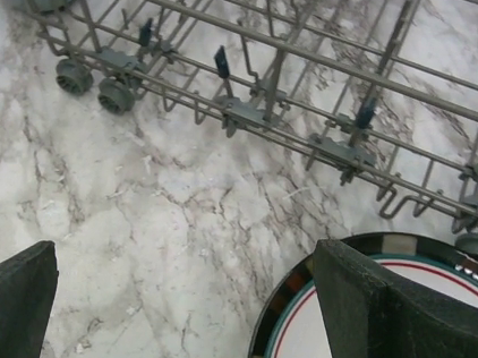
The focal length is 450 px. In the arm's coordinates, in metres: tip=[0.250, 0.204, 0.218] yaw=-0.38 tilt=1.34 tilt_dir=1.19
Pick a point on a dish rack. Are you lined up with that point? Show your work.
Dish rack: pixel (283, 30)
Spot straight below the gripper: (189, 341)
Gap right in the image ≈ 0.097 m
Gap up in the image ≈ 0.311 m
Image right, in the arm's axes = (cos(yaw), sin(yaw)) = (cos(-0.38), sin(-0.38)) = (0.929, -0.371)
Image up, in the arm's axes = (-sin(yaw), cos(yaw)) = (0.371, 0.929)
Move = gap right * image right + gap up * image up = 0.097 * (0.929, -0.371) + 0.311 * (0.371, 0.929) = (0.205, 0.253) m
New position = tip + move = (0.250, 0.204) + (0.205, 0.253) = (0.455, 0.457) m
Length of the move = sqrt(0.205^2 + 0.253^2) = 0.326 m
Lined up (within 0.02 m)? 0.326 >= 0.02, so no
